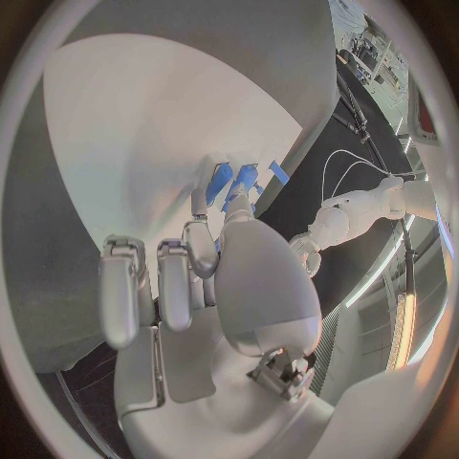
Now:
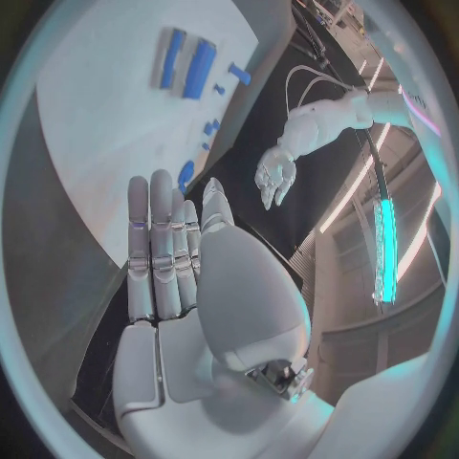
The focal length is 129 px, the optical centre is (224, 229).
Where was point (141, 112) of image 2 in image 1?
[182, 229]
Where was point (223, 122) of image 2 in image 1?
[260, 203]
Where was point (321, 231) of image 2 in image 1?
[347, 306]
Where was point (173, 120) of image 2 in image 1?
[211, 223]
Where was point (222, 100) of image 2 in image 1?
[260, 192]
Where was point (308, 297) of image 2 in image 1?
[318, 377]
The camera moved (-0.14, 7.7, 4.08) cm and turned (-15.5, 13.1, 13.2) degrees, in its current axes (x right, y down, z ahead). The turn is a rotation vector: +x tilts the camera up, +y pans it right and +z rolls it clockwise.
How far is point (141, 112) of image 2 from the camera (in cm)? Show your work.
In image 1: (182, 229)
Lens distortion: too large to triangulate
Depth by eye ≈ 10.0 cm
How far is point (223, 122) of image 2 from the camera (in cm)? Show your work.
In image 1: (260, 203)
Lens distortion: too large to triangulate
Depth by eye ≈ 36.7 cm
